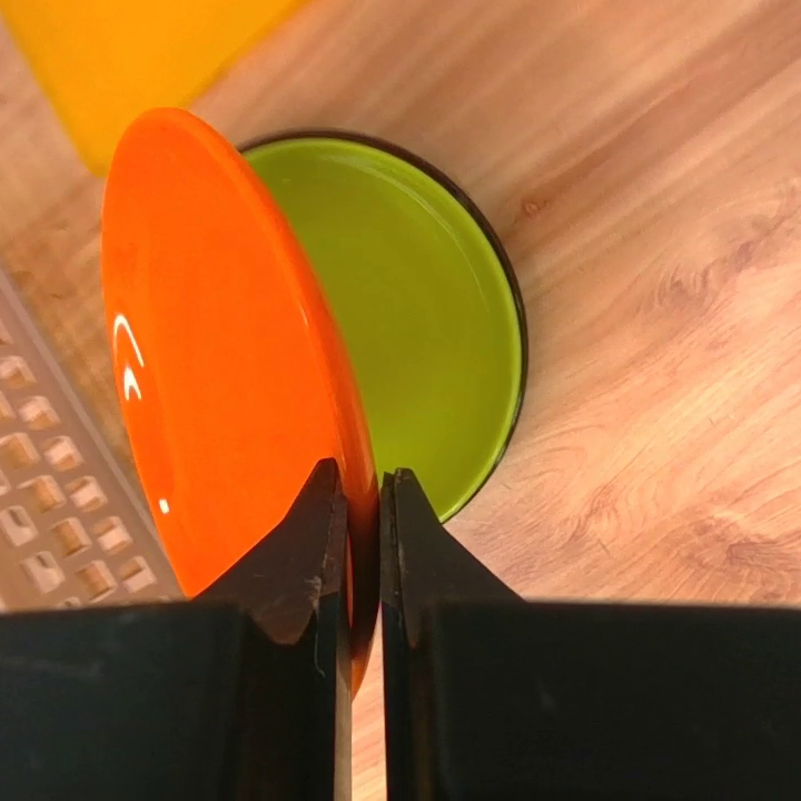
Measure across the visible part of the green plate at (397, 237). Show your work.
Actual size ≈ 12.9 cm
Edges: (344, 134), (489, 474)
Apparent size = √((489 − 344)² + (474 − 134)²) = 370 px
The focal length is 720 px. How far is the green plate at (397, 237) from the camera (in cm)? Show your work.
Depth = focal length × actual size / apparent size = 720 × 12.9 / 370 = 25.1 cm
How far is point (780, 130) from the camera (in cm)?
22.4
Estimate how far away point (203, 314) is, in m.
0.18
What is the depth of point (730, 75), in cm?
22.5
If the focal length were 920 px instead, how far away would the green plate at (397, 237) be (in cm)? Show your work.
Depth = focal length × actual size / apparent size = 920 × 12.9 / 370 = 32.1 cm
